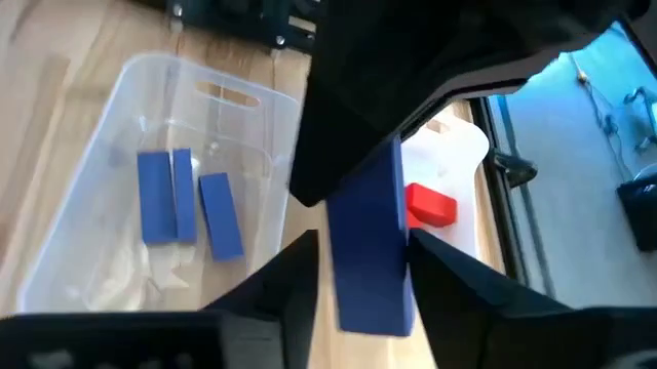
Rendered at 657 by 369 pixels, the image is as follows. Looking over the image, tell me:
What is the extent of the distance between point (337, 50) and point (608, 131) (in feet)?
11.19

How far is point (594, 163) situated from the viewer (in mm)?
2384

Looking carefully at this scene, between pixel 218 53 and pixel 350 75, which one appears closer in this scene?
pixel 350 75

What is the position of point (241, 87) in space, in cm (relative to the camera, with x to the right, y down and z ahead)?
(-7.7, -8.1, 27.4)

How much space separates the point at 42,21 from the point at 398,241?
0.38 metres

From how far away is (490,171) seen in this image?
476mm

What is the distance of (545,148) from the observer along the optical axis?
218.8 centimetres

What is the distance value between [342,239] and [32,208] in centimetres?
27.1

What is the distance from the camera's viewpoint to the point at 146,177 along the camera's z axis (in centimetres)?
26.9

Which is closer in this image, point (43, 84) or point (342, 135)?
point (342, 135)

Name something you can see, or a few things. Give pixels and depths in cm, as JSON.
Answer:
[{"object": "red block", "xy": [431, 206], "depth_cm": 37.0}]

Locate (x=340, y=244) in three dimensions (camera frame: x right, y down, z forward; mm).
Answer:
(2, 18, 103)

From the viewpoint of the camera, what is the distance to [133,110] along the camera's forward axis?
0.30m

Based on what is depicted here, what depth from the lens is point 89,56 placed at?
30.3 centimetres

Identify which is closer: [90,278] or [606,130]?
[90,278]

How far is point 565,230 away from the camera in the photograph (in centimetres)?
197.5

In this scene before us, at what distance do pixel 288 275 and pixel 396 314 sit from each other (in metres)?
0.05

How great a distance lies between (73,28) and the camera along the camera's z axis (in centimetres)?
30.6
